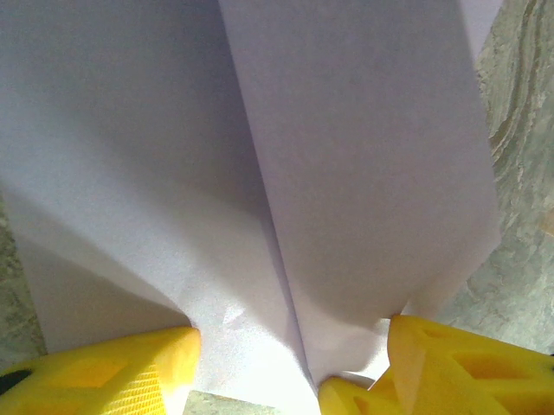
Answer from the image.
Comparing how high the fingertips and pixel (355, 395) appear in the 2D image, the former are higher.
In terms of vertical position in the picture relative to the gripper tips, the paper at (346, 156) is further up.
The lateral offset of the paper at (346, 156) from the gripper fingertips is 1.4 cm to the right.
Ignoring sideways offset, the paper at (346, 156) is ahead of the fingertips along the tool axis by 0.9 cm.
